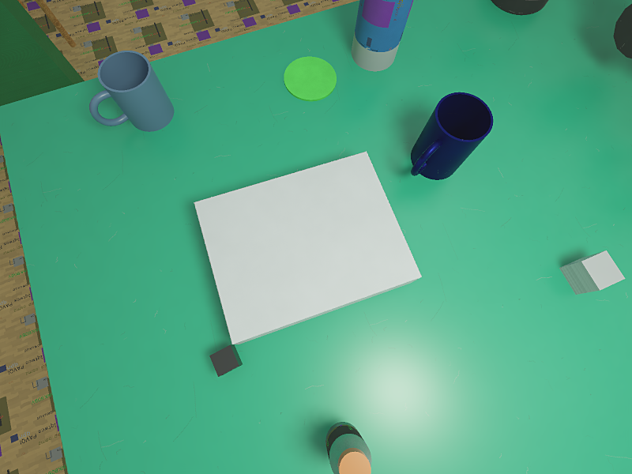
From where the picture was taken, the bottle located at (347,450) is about 33.5 centimetres away.
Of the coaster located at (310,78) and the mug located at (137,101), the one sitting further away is the coaster.
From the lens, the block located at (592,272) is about 44.9 centimetres away.
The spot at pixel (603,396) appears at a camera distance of 44.3 centimetres.
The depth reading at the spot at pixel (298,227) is 44.5 centimetres.
